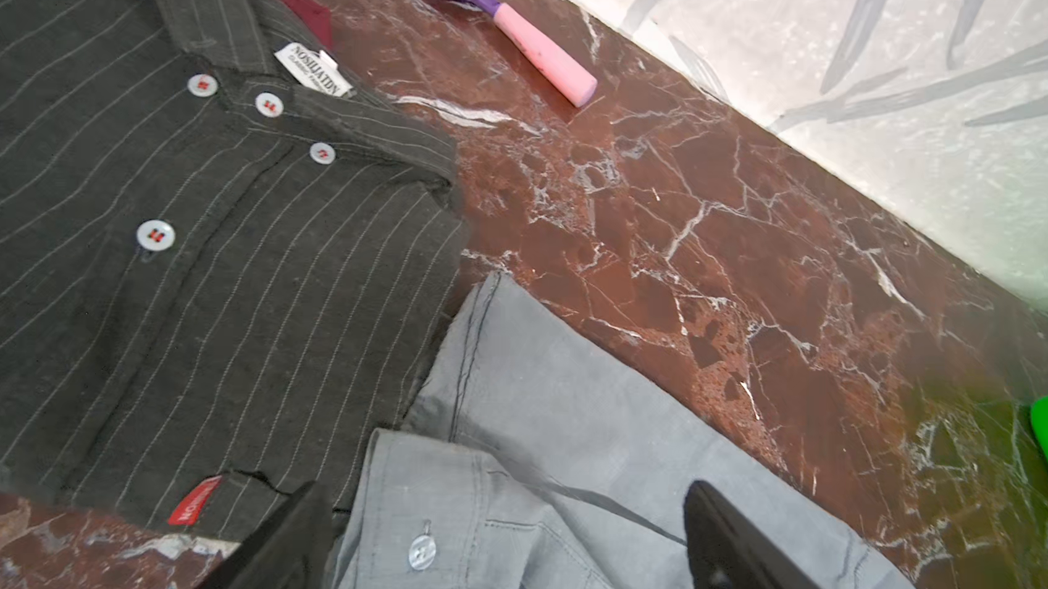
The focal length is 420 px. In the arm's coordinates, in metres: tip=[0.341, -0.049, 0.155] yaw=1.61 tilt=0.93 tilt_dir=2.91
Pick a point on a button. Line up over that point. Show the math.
Button: at (154, 234)
Going straight down, the gripper lands at: (419, 491)
Gap right in the image ≈ -0.118 m
Gap up in the image ≈ 0.089 m
Image right, in the arm's axes = (cos(yaw), sin(yaw)) = (cos(1.61), sin(1.61)) = (-0.039, 0.999)
Image up, in the arm's axes = (-sin(yaw), cos(yaw)) = (-0.999, -0.039)
Move = gap right × image right + gap up × image up = -0.118 × (-0.039, 0.999) + 0.089 × (-0.999, -0.039) = (-0.084, -0.121) m
New position = tip + move = (0.341, -0.049) + (-0.084, -0.121) = (0.257, -0.170) m
Distance to move = √((-0.084)² + (-0.121)²) = 0.147 m
Lined up before moving (within 0.02 m)? 0.147 ≥ 0.02, so no
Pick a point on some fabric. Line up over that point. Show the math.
Fabric: at (121, 371)
Going straight down, the gripper lands at: (419, 491)
Gap right in the image ≈ -0.115 m
Gap up in the image ≈ 0.040 m
Image right, in the arm's axes = (cos(yaw), sin(yaw)) = (cos(1.61), sin(1.61)) = (-0.039, 0.999)
Image up, in the arm's axes = (-sin(yaw), cos(yaw)) = (-0.999, -0.039)
Move = gap right × image right + gap up × image up = -0.115 × (-0.039, 0.999) + 0.040 × (-0.999, -0.039) = (-0.035, -0.116) m
New position = tip + move = (0.341, -0.049) + (-0.035, -0.116) = (0.306, -0.165) m
Distance to move = √((-0.035)² + (-0.116)²) = 0.121 m
Lined up before moving (within 0.02 m)? 0.121 ≥ 0.02, so no
